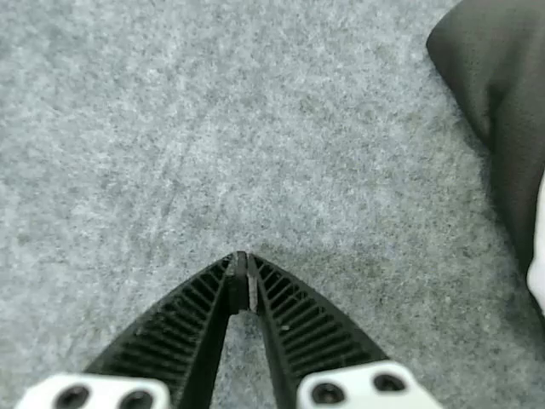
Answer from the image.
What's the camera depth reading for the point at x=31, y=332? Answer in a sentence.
The point at x=31, y=332 has a depth from the camera of 6.1 in.
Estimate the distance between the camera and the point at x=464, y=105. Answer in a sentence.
The camera sees the point at x=464, y=105 at a depth of 5.6 in.
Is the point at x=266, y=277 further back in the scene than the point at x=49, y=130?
no
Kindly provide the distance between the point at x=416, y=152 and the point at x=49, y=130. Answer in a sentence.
The straight-line distance between the point at x=416, y=152 and the point at x=49, y=130 is 5.8 in.
